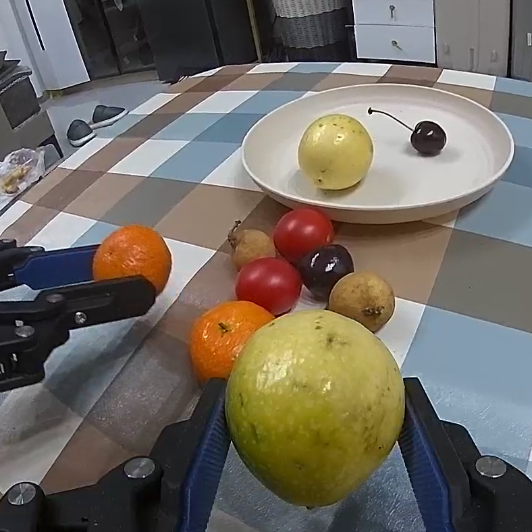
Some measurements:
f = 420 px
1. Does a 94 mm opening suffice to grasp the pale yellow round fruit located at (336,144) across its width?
yes
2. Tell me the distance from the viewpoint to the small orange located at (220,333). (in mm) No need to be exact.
166
